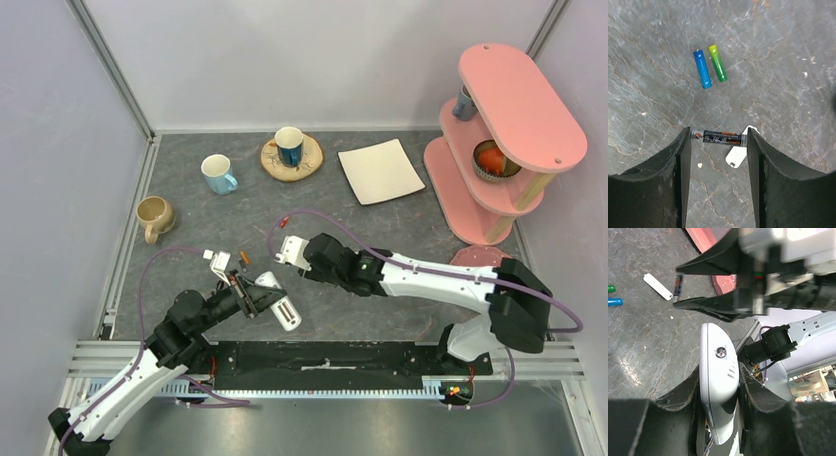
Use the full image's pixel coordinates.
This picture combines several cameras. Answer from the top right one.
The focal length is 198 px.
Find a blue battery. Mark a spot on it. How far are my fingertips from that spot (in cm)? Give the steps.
Where the fingertips would meet: pixel (719, 131), depth ≈ 14.9 cm
Blue battery: pixel (703, 68), depth ≈ 21.7 cm
Forward = object depth − fingertip depth = 21.7 − 14.9 = 6.8 cm
Right of the fingertips ≈ -1.9 cm
Down from the fingertips ≈ -6.0 cm
Total distance = √(forward² + right² + down²) = √(6.8² + (-1.9)² + (-6.0)²) = 9.3 cm
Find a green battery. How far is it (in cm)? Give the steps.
Position in the image: (718, 63)
Edges: (711, 45), (723, 81)
Apparent size = √((723 − 711)² + (81 − 45)²) = 38 px
True size ≈ 4.2 cm
Depth = focal length × true size ÷ apparent size = 198 × 4.2 ÷ 38 = 21.9 cm
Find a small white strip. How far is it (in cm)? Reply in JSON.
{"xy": [737, 155], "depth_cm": 27.0}
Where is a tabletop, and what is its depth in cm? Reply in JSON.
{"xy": [622, 61], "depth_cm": 19.1}
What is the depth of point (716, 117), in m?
0.250
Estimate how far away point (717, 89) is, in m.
0.241
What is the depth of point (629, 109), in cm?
20.4
